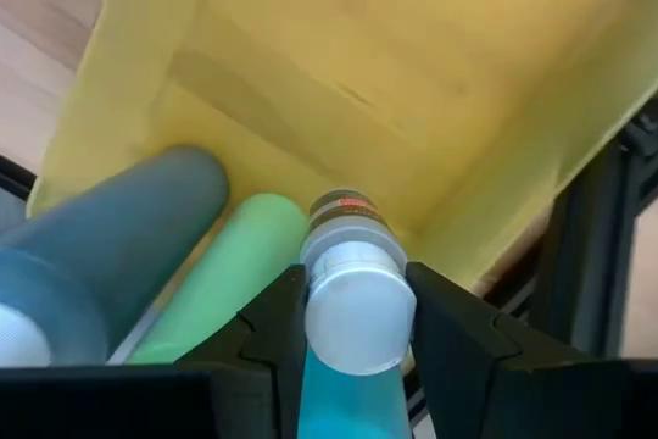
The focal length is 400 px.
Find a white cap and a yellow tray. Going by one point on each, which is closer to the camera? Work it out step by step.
White cap: pixel (360, 310), depth ≈ 9.1 cm
Yellow tray: pixel (444, 104), depth ≈ 21.2 cm
Comparison: 9.1 < 21.2
Closer: white cap
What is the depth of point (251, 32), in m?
0.204
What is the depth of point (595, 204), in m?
0.145
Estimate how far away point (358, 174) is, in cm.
22.9
